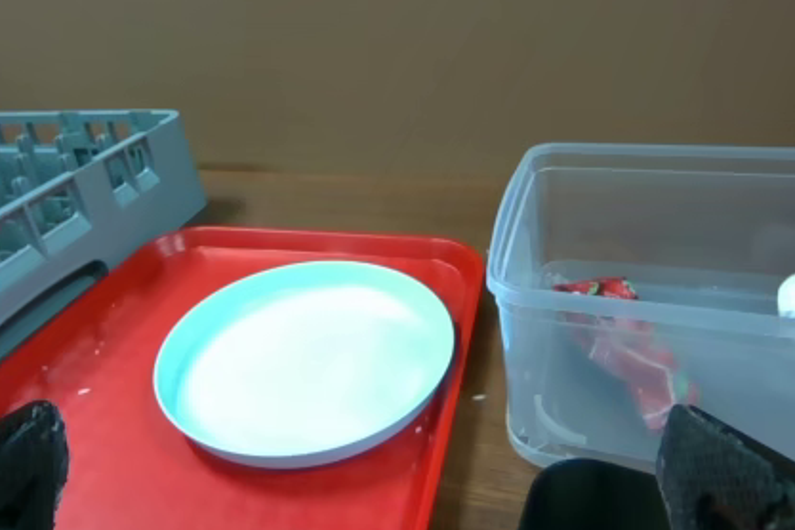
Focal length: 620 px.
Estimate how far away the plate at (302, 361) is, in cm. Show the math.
True size ≈ 17.9 cm
Opposite edges: (159, 401), (451, 328)
Size in pixels = √((451 − 159)² + (401 − 328)²) = 301 px
Distance from the camera = focal length × true size / size in pixels = 620 × 17.9 / 301 = 36.9 cm
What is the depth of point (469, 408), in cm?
34.9
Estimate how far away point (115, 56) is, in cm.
72.1
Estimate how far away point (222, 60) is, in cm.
67.3
